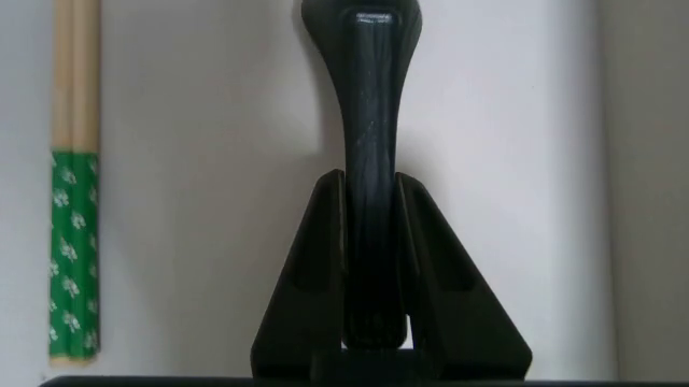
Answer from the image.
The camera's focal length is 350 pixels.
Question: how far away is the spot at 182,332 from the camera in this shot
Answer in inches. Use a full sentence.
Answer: The camera is separated from the spot at 182,332 by 5.4 in.

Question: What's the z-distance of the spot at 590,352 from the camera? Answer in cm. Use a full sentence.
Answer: Relative to the camera, the spot at 590,352 sits at a depth of 15.7 cm.

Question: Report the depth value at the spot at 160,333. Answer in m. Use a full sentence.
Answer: Seen from the camera, the spot at 160,333 lies at a depth of 0.137 m.

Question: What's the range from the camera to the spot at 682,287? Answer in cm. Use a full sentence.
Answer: The spot at 682,287 has a depth from the camera of 12.8 cm.

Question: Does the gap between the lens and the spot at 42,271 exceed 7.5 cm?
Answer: yes

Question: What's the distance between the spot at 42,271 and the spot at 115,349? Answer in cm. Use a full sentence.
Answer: Going straight from the spot at 42,271 to the spot at 115,349 covers 4.1 cm.

